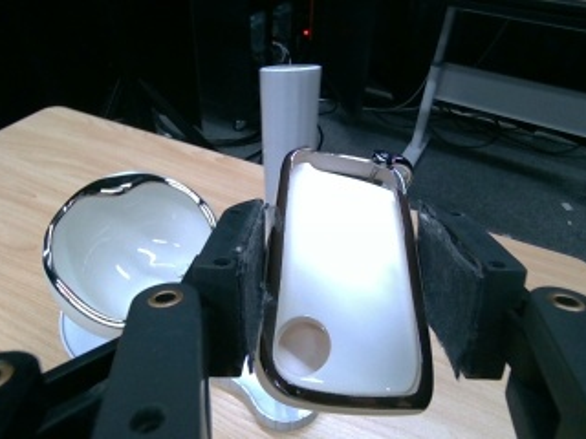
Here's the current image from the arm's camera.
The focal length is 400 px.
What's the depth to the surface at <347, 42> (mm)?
1700 millimeters

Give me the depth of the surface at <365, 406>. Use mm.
79 millimeters

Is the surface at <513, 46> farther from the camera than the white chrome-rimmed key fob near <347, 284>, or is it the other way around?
The surface at <513, 46>

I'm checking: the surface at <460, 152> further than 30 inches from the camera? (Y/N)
Y

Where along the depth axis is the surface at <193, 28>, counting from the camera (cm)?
127.6 centimeters

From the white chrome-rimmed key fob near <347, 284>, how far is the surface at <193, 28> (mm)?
1379 millimeters

